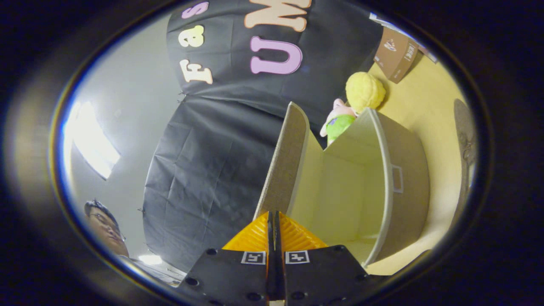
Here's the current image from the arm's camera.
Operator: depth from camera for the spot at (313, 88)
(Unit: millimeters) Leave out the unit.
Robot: 716
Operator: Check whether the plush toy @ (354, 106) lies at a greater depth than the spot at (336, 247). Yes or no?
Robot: Yes.
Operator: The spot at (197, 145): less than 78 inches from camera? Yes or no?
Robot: Yes.
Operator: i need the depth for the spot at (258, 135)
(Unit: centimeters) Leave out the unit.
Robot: 100.9
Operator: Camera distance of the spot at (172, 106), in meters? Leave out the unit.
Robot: 1.152
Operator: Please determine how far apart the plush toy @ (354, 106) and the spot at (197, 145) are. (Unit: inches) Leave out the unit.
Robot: 42.9
